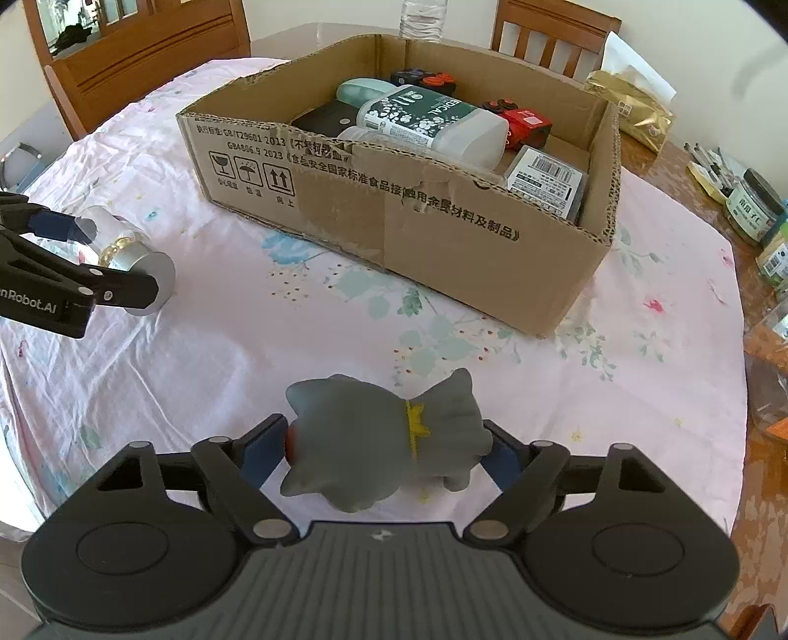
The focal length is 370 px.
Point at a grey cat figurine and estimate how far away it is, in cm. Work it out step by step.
Location: (357, 441)
Opposite edges: (285, 446), (491, 436)
Apparent size = sqrt((491 - 285)^2 + (446 - 436)^2) = 206 px
Actual size ≈ 6.7 cm
Depth = focal length * actual size / apparent size = 370 * 6.7 / 206 = 12.0 cm
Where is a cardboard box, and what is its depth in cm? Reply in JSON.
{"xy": [414, 216], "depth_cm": 15.8}
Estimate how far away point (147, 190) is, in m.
0.246
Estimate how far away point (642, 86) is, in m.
0.295
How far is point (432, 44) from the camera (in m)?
0.272
